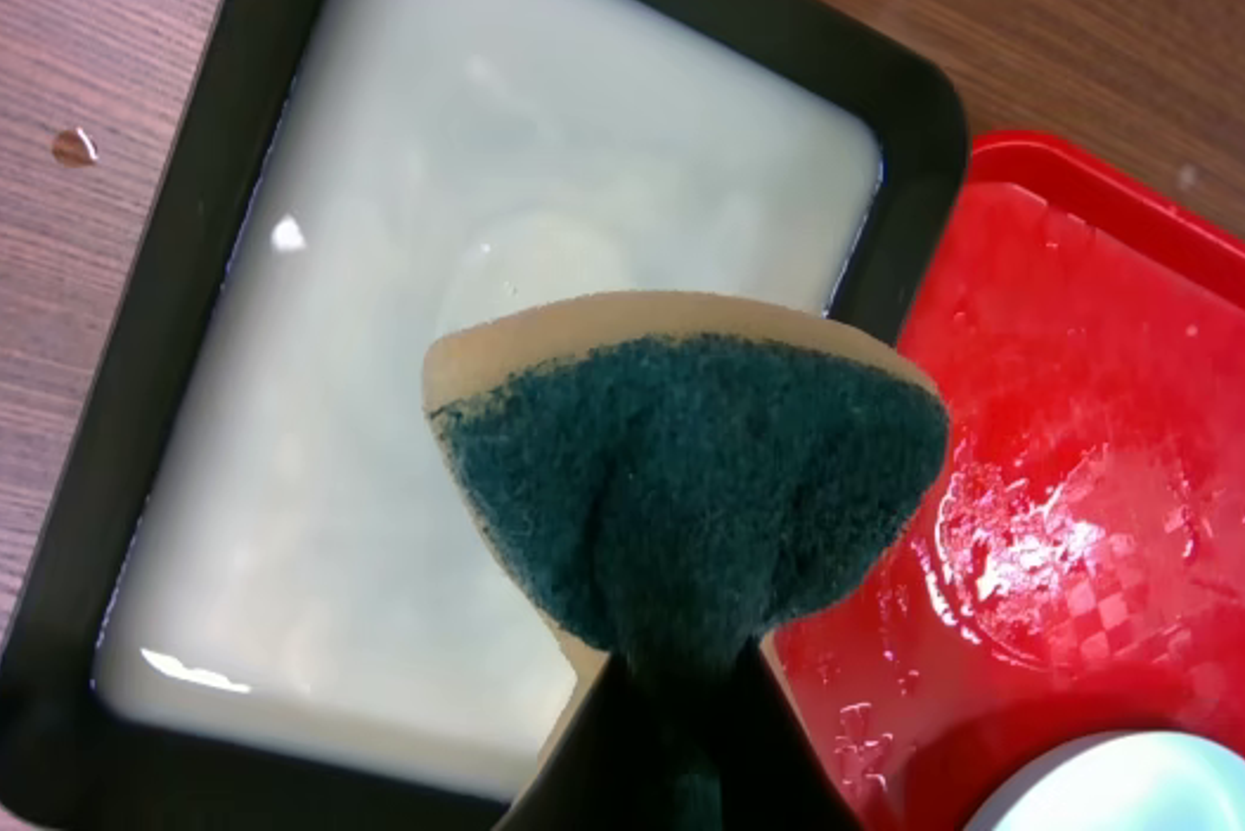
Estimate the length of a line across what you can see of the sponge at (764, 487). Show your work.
Real span: about 4.9 cm
Edge pixels: (537, 606), (936, 398)
Span in pixels = sqrt((936 - 537)^2 + (606 - 398)^2) = 450 px
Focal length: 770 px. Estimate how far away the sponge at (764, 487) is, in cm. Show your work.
Distance from the camera = focal length * real span / span in pixels = 770 * 4.9 / 450 = 8.4 cm
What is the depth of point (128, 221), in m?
0.209
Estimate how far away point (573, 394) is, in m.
0.076
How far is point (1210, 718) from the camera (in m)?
0.323
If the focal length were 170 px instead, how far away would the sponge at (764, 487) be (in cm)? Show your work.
Distance from the camera = focal length * real span / span in pixels = 170 * 4.9 / 450 = 1.9 cm
